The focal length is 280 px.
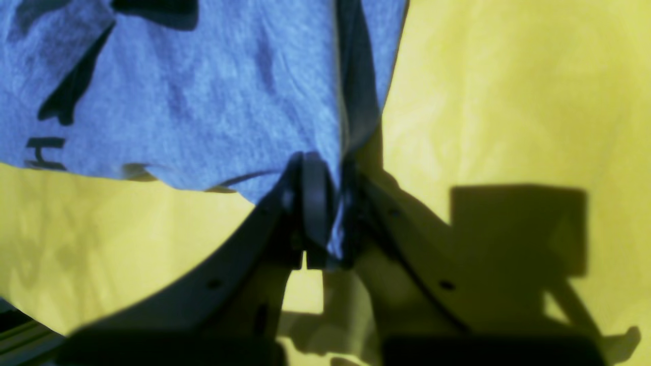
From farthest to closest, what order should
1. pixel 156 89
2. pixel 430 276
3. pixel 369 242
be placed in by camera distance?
pixel 156 89
pixel 369 242
pixel 430 276

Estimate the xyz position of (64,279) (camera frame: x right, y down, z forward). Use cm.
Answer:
(-16.9, 6.2, 17.7)

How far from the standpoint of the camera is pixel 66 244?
0.570 ft

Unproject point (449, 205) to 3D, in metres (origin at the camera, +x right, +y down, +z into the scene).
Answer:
(0.051, 0.009, 0.115)

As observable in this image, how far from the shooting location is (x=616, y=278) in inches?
4.01

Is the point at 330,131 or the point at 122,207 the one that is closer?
the point at 330,131

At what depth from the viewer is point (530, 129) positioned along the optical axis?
10.5 cm

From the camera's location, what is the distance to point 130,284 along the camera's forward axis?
16.2 centimetres

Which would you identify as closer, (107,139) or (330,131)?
(330,131)

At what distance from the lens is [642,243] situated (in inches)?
3.89

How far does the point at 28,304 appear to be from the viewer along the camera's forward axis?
0.189 meters

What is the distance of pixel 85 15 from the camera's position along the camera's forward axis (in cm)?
13.8

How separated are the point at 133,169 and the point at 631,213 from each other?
0.707 feet

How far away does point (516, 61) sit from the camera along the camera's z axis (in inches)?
4.11

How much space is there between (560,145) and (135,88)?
0.191 m

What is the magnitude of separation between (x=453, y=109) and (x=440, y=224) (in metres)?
0.047

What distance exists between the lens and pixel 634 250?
10.0 cm

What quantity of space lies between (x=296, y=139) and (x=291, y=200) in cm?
3.5

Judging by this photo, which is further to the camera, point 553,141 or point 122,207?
point 122,207

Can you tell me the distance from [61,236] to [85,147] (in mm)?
71

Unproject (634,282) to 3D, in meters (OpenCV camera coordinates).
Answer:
(0.114, 0.037, 0.100)

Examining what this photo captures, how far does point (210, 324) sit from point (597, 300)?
0.447 ft

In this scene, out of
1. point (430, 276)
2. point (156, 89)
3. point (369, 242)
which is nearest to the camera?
point (430, 276)
